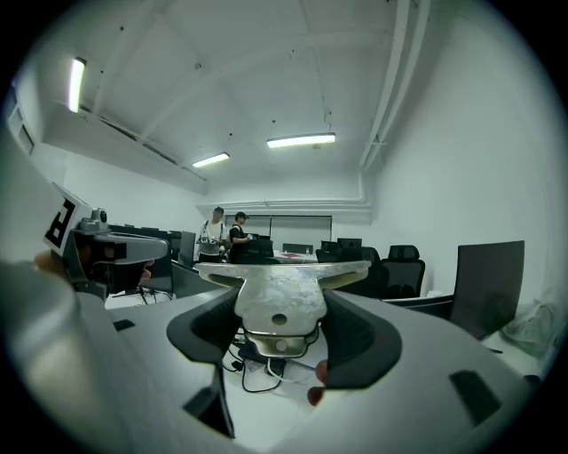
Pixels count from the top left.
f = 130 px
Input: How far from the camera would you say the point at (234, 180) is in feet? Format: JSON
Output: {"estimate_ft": 14.1}
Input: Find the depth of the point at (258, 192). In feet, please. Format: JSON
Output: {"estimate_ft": 12.9}
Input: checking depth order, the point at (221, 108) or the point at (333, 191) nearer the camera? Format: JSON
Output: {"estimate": "point at (221, 108)"}
